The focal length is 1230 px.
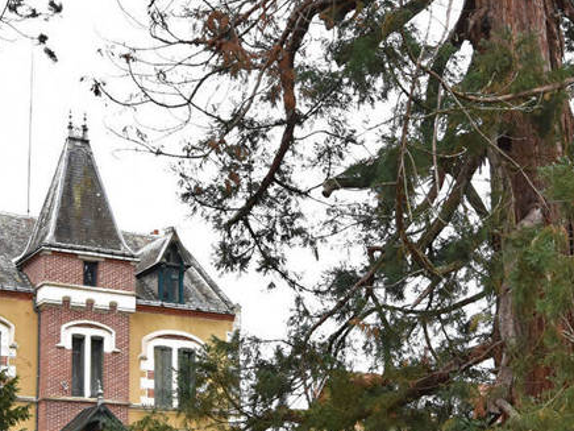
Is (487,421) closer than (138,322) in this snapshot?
Yes

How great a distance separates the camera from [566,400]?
299 inches

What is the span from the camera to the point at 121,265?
1060 inches

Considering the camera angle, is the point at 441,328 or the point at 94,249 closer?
the point at 441,328

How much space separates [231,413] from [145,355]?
1664 cm

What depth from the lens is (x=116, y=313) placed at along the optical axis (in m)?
26.7

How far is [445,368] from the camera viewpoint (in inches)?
417

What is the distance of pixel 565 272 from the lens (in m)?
7.16

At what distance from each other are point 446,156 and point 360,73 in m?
1.37

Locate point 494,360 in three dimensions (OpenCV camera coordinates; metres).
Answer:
(1.83, 1.28, 10.78)

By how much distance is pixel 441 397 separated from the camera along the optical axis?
420 inches

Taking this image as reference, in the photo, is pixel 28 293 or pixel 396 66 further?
pixel 28 293

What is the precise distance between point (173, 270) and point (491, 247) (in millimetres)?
18778

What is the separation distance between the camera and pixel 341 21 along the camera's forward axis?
35.6 ft

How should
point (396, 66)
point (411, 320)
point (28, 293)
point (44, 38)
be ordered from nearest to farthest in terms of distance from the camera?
1. point (44, 38)
2. point (396, 66)
3. point (411, 320)
4. point (28, 293)

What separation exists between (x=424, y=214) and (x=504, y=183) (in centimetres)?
71

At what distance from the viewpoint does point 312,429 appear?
1024 centimetres

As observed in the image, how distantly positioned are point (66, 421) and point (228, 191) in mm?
15667

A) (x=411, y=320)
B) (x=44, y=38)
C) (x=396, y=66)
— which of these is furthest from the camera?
(x=411, y=320)

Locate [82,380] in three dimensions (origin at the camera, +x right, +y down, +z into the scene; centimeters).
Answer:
(-436, 352, 2628)

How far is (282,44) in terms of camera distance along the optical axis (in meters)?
10.4

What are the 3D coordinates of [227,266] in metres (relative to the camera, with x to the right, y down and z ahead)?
(-0.59, 0.51, 12.11)

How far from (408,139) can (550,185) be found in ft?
7.62
